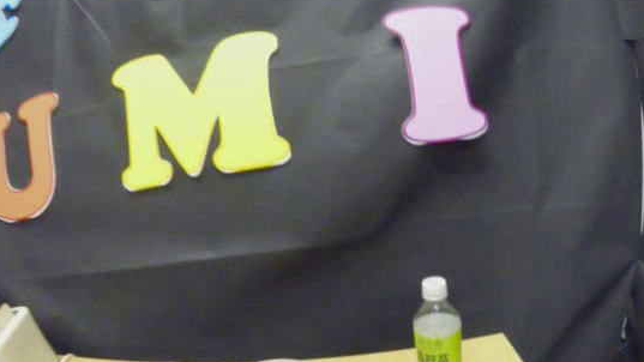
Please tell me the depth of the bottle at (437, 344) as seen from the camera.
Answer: approximately 408mm
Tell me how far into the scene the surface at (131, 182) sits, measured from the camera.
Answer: approximately 729mm
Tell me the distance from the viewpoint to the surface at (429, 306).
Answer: approximately 426mm
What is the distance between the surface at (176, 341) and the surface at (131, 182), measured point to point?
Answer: approximately 396mm
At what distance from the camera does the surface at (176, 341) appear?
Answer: approximately 744mm
